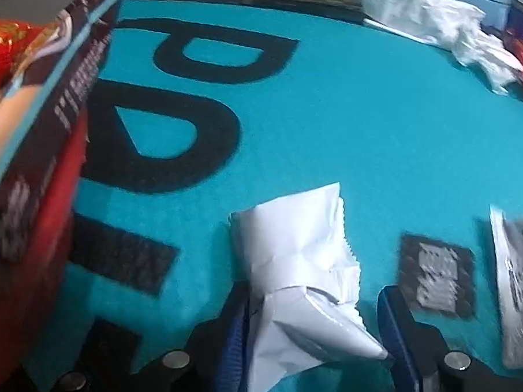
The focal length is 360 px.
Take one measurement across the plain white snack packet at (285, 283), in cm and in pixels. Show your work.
Physical span ≈ 5.4 cm
Endpoints: (263, 203), (310, 369)
Span in the image = √((310 − 263)² + (369 − 203)²) = 173 px
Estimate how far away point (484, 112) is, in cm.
23.2
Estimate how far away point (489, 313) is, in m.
0.134
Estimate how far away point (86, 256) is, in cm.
12.6
